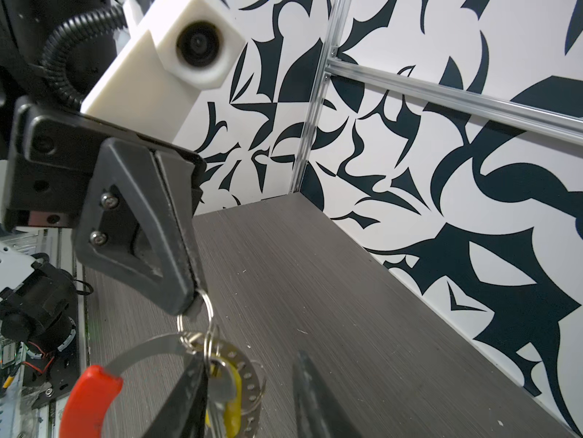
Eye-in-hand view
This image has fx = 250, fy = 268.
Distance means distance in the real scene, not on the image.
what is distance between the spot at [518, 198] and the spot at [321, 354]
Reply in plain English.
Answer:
Around 46.5 centimetres.
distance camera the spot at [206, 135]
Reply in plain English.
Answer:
About 67.6 centimetres.
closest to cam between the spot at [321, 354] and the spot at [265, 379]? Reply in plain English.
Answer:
The closer one is the spot at [265, 379].
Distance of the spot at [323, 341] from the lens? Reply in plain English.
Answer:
Close to 51.1 centimetres.
